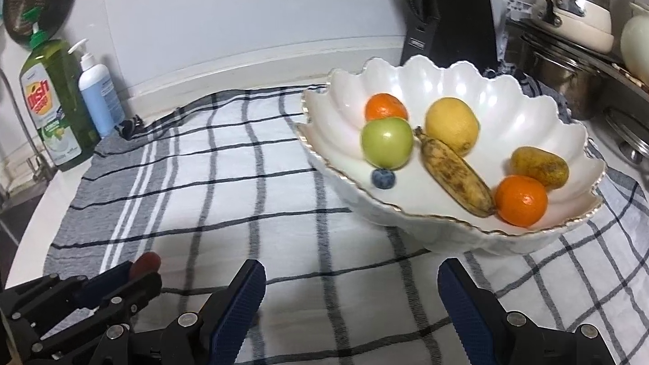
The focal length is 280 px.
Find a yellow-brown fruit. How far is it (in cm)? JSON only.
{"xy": [539, 165], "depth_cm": 19.0}
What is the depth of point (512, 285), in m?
0.17
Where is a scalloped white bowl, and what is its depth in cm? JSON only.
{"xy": [447, 79], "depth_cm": 32.9}
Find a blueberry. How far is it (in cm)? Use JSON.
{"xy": [383, 178], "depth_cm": 23.4}
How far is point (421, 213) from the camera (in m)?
0.22
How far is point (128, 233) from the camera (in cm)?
21.2
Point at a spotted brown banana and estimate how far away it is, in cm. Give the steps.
Pixel: (458, 174)
Edges: (442, 188), (468, 164)
Apparent size = √((468 - 442)² + (188 - 164)²) = 35 px
Physical size ≈ 2.9 cm
Distance from the camera = focal length · physical size / apparent size = 280 · 2.9 / 35 = 23.2 cm
